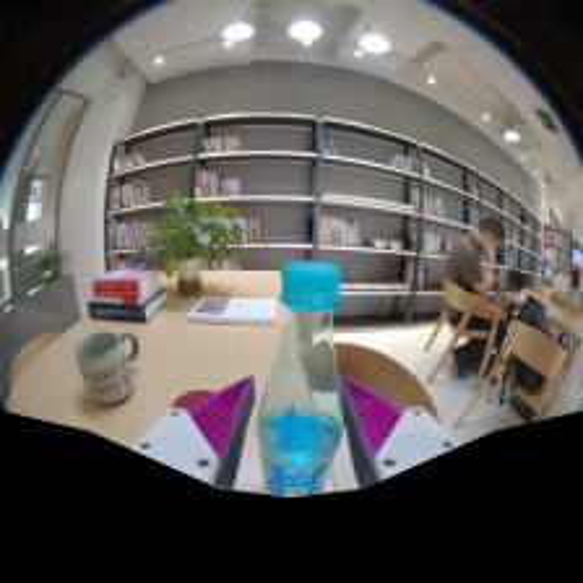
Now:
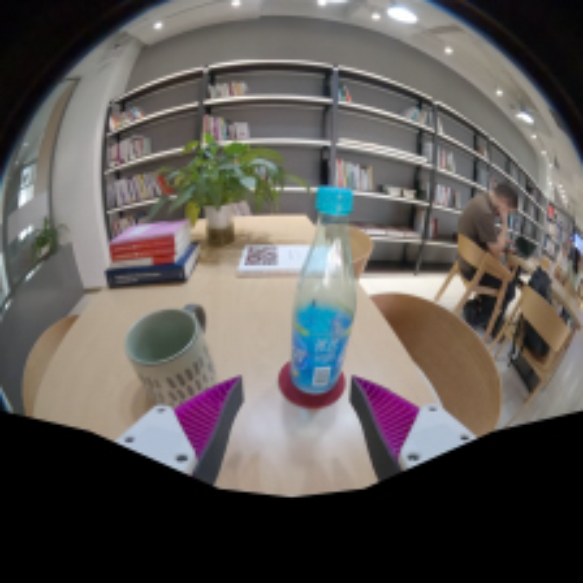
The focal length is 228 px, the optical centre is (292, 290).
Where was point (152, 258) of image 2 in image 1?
[122, 298]
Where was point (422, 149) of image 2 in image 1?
[410, 197]
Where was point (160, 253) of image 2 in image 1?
[128, 295]
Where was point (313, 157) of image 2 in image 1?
[300, 213]
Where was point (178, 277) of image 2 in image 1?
[139, 317]
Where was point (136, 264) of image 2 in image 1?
[110, 301]
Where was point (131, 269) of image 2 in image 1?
[106, 305]
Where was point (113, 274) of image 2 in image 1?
[93, 307]
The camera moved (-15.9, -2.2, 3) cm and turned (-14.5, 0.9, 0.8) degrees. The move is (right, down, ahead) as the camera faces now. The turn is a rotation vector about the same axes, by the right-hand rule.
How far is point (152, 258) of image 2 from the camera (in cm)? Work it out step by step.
Match in image 1: (122, 298)
Lens distortion: too large to triangulate
Depth by eye ≈ 46.9 cm
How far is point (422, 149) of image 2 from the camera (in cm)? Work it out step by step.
Match in image 1: (410, 197)
Lens distortion: too large to triangulate
Depth by eye ≈ 176.3 cm
